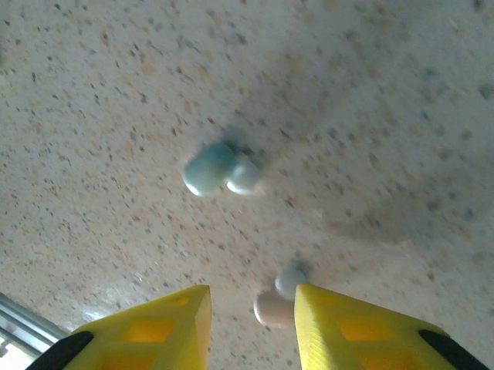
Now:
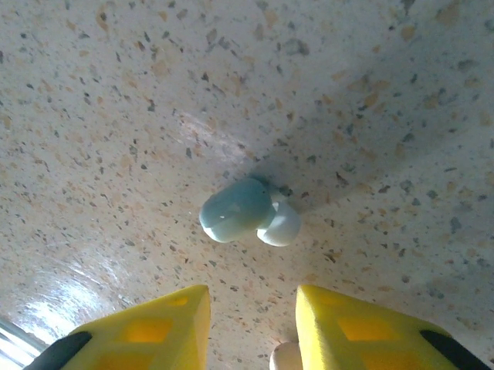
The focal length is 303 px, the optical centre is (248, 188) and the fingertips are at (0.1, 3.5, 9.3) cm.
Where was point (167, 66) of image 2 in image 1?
[152, 66]
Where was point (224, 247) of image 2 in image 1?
[208, 208]
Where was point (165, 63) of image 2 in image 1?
[150, 64]
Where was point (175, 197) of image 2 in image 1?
[167, 171]
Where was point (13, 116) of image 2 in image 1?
[42, 123]
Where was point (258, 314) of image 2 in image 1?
[243, 268]
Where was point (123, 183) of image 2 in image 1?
[127, 166]
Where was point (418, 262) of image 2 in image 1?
[355, 196]
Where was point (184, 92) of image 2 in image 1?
[166, 84]
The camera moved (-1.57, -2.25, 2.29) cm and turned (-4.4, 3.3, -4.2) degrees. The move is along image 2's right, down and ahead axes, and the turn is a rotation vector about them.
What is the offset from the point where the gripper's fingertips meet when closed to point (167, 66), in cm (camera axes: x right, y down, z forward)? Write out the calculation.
Match in image 1: (152, 66)
Lens distortion: small
Corrected for the turn = (152, 66) rotated by (4.4, -3.3, 4.2) degrees = (139, 27)
Parallax in y = 27 - 66 = -39 px
Pixels from centre = 27 - 188 = -161 px
Depth = (focal length * move down - pixels from centre * move ahead) / parallax = (303 * (-2.25) - (-161) * 2.29) / (-39) = (-681.75 - (-368.69)) / (-39) = -313.06 / (-39) = 8.0 cm
Right of the camera = (x - centre x) * depth / focal length = (167 - 248) * 8.0 / 303 = -2.1 cm
Down from the camera = (y - centre y) * depth / focal length = (66 - 188) * 8.0 / 303 = -3.2 cm
Offset = (right, down, depth) - fingertips = (-2.1, -3.2, 8.0) - (0.1, 3.5, 9.3) = (-2.2, -6.7, -1.3) cm
Between the fingers? no
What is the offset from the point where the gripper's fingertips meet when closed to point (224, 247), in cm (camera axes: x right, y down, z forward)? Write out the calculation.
Match in image 1: (208, 208)
Lens distortion: small
Corrected for the turn = (208, 208) rotated by (4.4, -3.3, 4.2) degrees = (190, 181)
Parallax in y = 181 - 247 = -66 px
Pixels from centre = 181 - 188 = -7 px
Depth = (focal length * move down - pixels from centre * move ahead) / parallax = (303 * (-2.25) - (-7) * 2.29) / (-66) = (-681.75 - (-16.03)) / (-66) = -665.72 / (-66) = 10.1 cm
Right of the camera = (x - centre x) * depth / focal length = (224 - 248) * 10.1 / 303 = -0.8 cm
Down from the camera = (y - centre y) * depth / focal length = (247 - 188) * 10.1 / 303 = 2.0 cm
Offset = (right, down, depth) - fingertips = (-0.8, 2.0, 10.1) - (0.1, 3.5, 9.3) = (-0.9, -1.5, 0.8) cm
Between the fingers? maybe
